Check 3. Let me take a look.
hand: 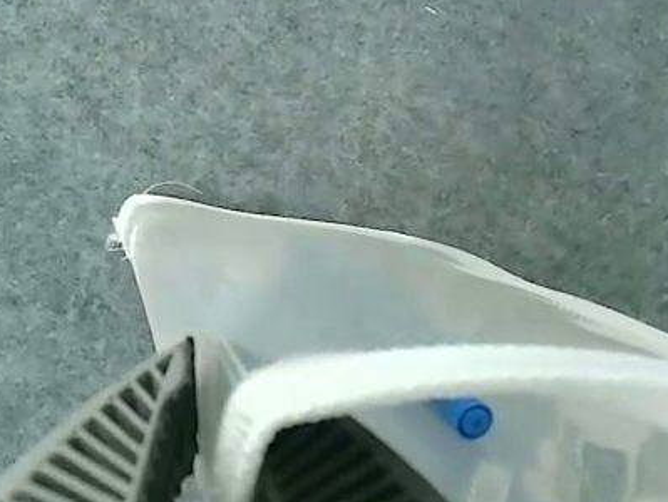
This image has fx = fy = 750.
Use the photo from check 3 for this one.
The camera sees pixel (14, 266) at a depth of 273 mm.
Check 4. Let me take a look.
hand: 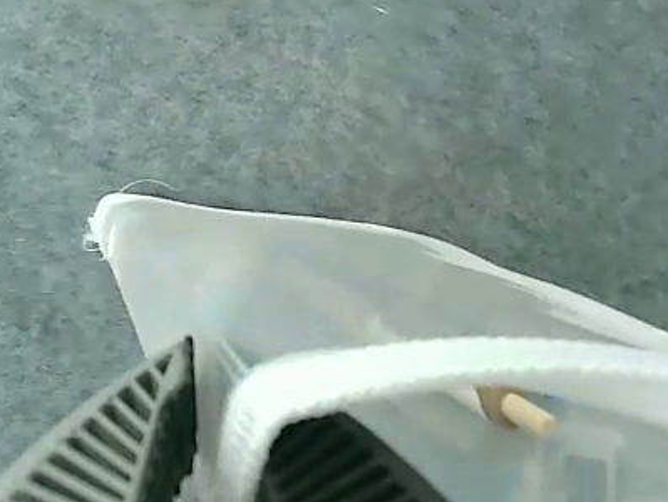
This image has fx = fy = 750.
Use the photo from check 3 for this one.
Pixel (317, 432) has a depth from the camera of 107 mm.
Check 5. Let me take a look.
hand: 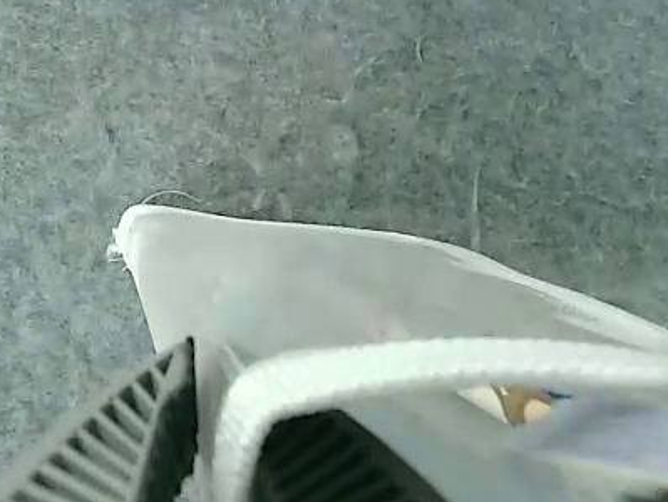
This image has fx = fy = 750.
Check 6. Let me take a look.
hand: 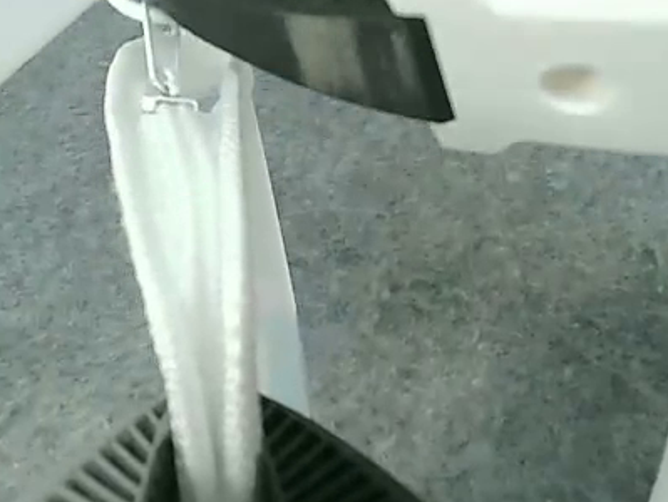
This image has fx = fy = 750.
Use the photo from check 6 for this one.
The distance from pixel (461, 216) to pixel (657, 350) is 99 mm.
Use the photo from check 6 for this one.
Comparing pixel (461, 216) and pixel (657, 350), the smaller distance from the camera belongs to pixel (657, 350).
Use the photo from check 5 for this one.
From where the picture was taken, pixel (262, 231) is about 284 mm away.
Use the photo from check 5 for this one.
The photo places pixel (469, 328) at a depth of 280 mm.
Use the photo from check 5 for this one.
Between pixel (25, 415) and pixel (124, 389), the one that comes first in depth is pixel (124, 389).
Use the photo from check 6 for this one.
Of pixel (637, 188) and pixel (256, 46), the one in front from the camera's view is pixel (256, 46).
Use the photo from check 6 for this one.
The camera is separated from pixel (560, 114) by 97 mm.
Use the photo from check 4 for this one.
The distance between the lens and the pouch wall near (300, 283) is 278 mm.
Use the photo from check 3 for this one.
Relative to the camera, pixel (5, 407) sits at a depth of 268 mm.
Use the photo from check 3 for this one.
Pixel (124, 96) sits 286 mm from the camera.
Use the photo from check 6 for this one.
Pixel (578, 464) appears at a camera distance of 275 mm.
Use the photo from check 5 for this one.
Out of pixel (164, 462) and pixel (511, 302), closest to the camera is pixel (164, 462).
